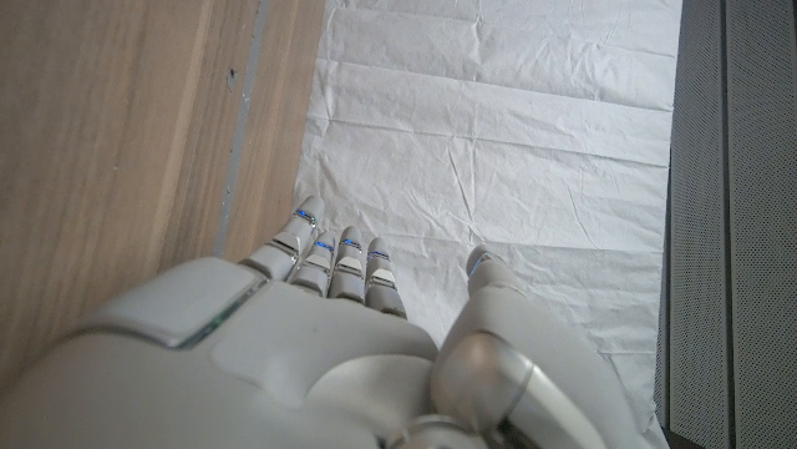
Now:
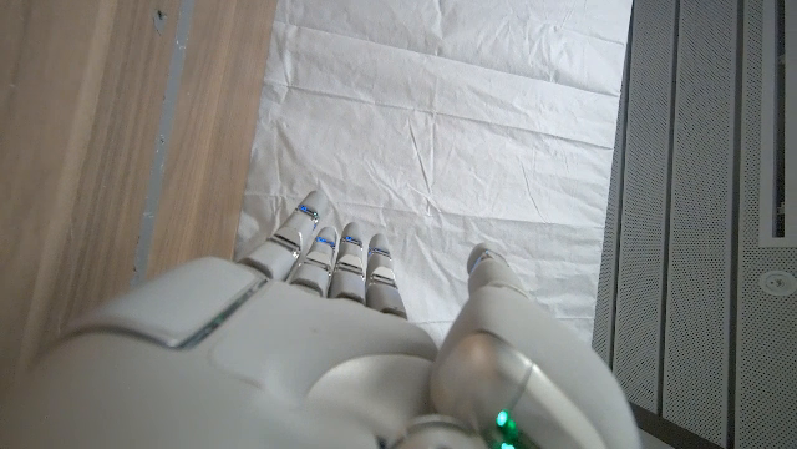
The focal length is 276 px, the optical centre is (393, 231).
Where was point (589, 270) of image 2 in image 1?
[648, 299]
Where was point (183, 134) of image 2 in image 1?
[244, 181]
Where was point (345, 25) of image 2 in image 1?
[384, 58]
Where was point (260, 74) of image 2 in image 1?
[304, 110]
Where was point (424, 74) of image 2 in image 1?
[462, 100]
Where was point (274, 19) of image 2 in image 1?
[317, 56]
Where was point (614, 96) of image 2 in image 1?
[666, 111]
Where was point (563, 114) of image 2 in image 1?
[611, 133]
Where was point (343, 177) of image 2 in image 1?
[383, 207]
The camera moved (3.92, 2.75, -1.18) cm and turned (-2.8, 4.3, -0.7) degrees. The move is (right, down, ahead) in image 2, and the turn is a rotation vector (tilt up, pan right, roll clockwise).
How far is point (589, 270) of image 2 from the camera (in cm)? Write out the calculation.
Match in image 1: (648, 299)
Lens distortion: small
With the camera's turn undone = (648, 299) rotated by (2.8, -4.3, 0.7) degrees = (609, 284)
Disparity in x = 609 − 589 = 20 px
Pixels from centre = 609 − 393 = 216 px
Depth = (focal length × move right − pixels from centre × move ahead) ÷ disparity = (276 × 3.92 − 216 × (-1.18)) ÷ 20 = (1081.92 − (-254.88)) ÷ 20 = 1336.8 ÷ 20 = 66.8 cm
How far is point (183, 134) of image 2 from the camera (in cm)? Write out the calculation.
Match in image 1: (244, 181)
Lens distortion: small
With the camera's turn undone = (244, 181) rotated by (2.8, -4.3, 0.7) degrees = (215, 162)
Disparity in x = 215 − 183 = 32 px
Pixels from centre = 215 − 393 = -178 px
Depth = (focal length × move right − pixels from centre × move ahead) ÷ disparity = (276 × 3.92 − (-178) × (-1.18)) ÷ 32 = (1081.92 − 210.04) ÷ 32 = 871.88 ÷ 32 = 27.2 cm
